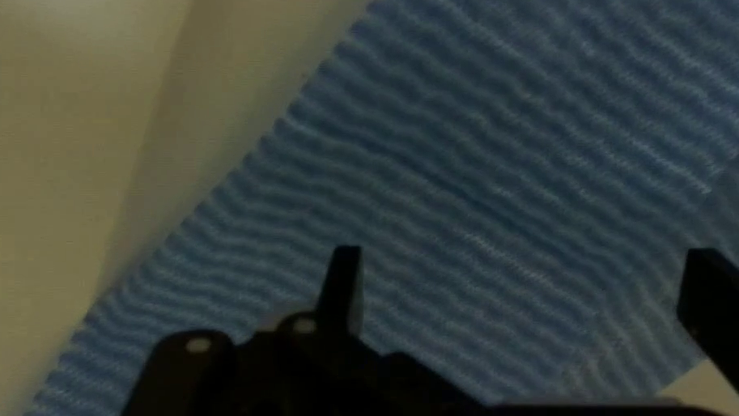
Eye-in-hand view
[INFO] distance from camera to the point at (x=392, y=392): 3.5 inches
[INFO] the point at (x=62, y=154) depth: 6.1 inches
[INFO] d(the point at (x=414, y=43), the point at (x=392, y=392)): 3.4 inches
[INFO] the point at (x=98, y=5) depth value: 5.7 inches
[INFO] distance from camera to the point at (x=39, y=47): 5.8 inches
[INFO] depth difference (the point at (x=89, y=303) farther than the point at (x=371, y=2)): 1.2 inches
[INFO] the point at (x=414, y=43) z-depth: 5.6 inches
